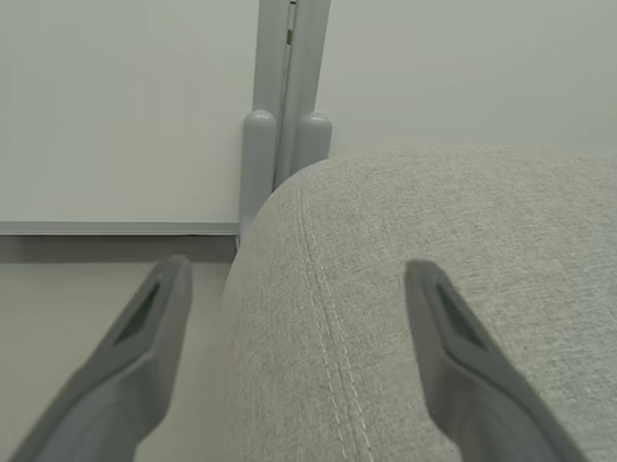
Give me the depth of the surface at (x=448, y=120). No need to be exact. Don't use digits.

Sixty-seven centimetres

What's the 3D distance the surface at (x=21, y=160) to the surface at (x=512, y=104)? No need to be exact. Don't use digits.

Fifty-nine centimetres

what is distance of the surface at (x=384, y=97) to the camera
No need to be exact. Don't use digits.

Sixty-four centimetres

